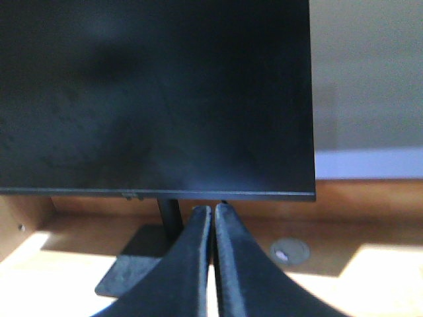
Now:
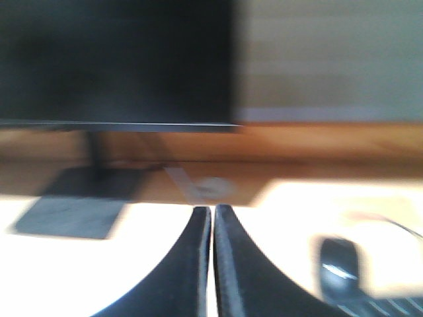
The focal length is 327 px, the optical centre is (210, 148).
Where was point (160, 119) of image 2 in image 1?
[233, 187]
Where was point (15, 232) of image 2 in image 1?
[97, 295]
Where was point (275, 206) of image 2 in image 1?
[361, 277]
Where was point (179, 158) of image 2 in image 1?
[249, 216]
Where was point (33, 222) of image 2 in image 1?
[113, 285]
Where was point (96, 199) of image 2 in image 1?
hidden
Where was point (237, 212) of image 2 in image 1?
[317, 284]
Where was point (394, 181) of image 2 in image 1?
out of view
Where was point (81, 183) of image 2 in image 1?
[155, 243]
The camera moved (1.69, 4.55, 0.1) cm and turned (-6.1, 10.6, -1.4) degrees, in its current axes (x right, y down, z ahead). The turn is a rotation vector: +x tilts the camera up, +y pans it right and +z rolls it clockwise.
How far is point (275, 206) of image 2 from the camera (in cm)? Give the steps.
In image 1: (361, 277)
Lens distortion: small
Corrected for the turn = (361, 277) rotated by (6.1, -10.6, 1.4) degrees = (286, 234)
Shift in y = 234 - 206 = 28 px
Pixels from centre = 234 - 148 = 86 px
Depth = (focal length * move down - pixels from centre * move ahead) / shift = (327 * 4.55 - 86 * 0.1) / 28 = (1487.85 - 8.6) / 28 = 1479.25 / 28 = 52.8 cm
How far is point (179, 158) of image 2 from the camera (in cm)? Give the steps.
In image 1: (249, 216)
Lens distortion: small
Corrected for the turn = (249, 216) rotated by (6.1, -10.6, 1.4) degrees = (187, 180)
Shift in y = 180 - 158 = 22 px
Pixels from centre = 180 - 148 = 32 px
Depth = (focal length * move down - pixels from centre * move ahead) / shift = (327 * 4.55 - 32 * 0.1) / 22 = (1487.85 - 3.2) / 22 = 1484.65 / 22 = 67.5 cm
